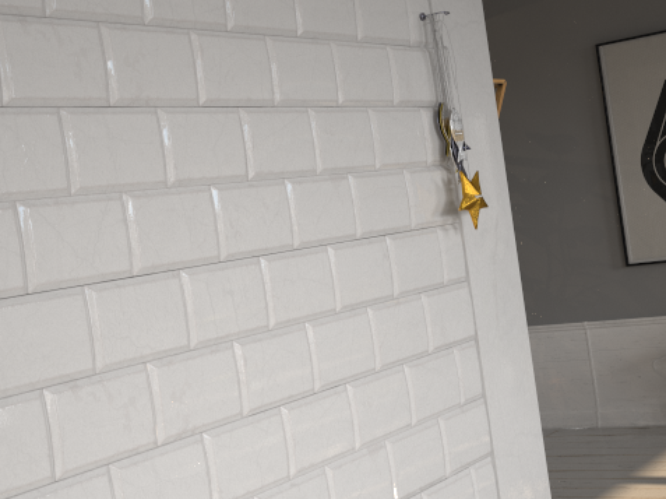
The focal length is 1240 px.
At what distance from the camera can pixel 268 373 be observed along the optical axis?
1954 mm

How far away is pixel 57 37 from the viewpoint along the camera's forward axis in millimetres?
1659

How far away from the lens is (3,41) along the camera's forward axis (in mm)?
1582

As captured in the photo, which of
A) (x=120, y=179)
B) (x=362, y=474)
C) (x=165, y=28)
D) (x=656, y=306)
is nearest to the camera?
(x=120, y=179)

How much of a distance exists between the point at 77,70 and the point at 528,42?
559 cm

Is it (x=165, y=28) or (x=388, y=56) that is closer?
(x=165, y=28)

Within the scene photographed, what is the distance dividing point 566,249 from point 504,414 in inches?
178

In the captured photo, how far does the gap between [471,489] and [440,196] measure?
58 centimetres

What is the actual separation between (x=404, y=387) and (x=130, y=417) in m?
0.71

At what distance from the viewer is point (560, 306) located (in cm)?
705

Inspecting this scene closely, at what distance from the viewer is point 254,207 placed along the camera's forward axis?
1.97 metres

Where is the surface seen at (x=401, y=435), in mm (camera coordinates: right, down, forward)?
(125, 338, 2260)

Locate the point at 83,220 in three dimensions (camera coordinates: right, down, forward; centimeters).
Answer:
(-33, -4, 166)

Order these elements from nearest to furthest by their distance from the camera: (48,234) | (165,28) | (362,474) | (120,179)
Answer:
(48,234)
(120,179)
(165,28)
(362,474)

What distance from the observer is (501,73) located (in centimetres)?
711

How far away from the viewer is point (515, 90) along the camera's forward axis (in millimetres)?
7074

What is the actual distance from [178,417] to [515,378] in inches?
42.0

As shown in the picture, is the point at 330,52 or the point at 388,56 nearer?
the point at 330,52

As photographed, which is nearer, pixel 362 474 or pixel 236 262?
pixel 236 262

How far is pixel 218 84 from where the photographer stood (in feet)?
6.31

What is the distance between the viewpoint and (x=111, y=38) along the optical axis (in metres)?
1.74

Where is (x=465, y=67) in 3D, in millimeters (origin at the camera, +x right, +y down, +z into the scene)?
(282, -385, 2607)

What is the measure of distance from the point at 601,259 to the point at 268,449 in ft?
17.1
